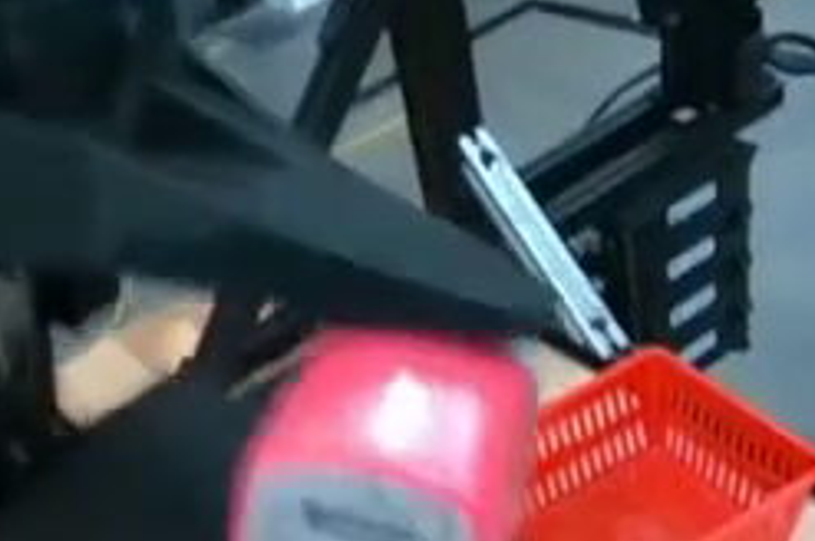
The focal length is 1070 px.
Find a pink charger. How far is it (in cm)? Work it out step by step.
Position in the image: (391, 456)
Opposite edges: (245, 459), (516, 517)
Apparent span = √((516 - 245)² + (517 - 459)²) = 277 px
Physical span ≈ 3.1 cm
Depth = focal length × physical span / apparent span = 1070 × 3.1 / 277 = 12.0 cm
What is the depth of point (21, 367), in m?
0.166
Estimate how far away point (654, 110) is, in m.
0.793
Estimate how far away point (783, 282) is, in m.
1.790
